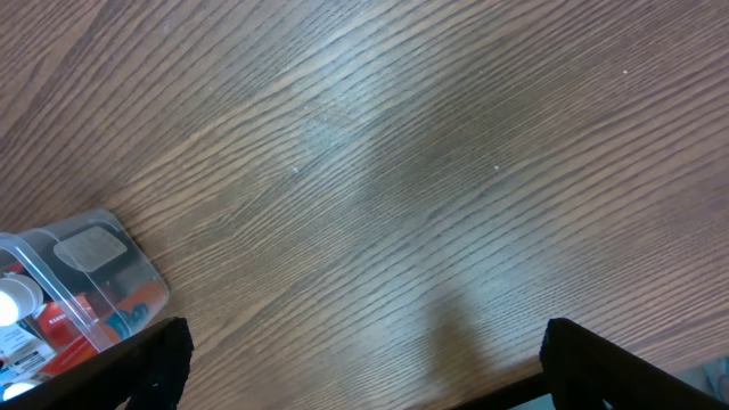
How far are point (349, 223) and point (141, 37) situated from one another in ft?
0.755

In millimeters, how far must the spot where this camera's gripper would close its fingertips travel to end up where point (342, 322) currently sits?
284

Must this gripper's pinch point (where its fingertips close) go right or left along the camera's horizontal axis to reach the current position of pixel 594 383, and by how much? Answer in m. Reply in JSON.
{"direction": "right", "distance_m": 0.048}

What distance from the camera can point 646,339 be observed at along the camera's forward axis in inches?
13.54

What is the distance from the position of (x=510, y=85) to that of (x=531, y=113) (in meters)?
0.028

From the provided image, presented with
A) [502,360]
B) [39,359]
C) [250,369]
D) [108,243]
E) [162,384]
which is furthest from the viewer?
[250,369]

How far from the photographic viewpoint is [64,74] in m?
0.313

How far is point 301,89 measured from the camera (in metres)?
0.300

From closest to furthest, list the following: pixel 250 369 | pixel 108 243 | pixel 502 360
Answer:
pixel 108 243
pixel 502 360
pixel 250 369

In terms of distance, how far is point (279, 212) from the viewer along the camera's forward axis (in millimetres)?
335

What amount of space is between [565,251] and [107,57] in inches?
16.72

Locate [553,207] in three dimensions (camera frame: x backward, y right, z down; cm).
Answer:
(-31.3, 16.3, 0.4)

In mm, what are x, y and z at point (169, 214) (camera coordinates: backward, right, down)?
(-345, -180, 11)

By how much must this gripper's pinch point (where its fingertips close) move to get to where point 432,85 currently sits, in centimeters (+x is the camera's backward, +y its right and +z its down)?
(-19.7, 5.6, -12.8)

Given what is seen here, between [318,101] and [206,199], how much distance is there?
0.137 m

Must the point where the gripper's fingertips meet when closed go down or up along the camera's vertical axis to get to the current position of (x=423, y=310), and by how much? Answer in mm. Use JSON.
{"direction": "down", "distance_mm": 67}

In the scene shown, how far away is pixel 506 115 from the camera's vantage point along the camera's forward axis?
0.294m

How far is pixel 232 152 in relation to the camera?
0.322 m

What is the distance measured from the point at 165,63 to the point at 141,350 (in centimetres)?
29.4

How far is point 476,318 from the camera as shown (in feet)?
1.154

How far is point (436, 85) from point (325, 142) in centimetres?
10.1

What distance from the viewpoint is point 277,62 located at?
0.295m

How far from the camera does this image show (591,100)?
285 millimetres

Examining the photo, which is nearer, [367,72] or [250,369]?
[367,72]

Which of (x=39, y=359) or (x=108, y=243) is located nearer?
(x=39, y=359)

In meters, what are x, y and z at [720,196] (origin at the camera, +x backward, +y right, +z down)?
(-0.299, 0.292, -0.006)
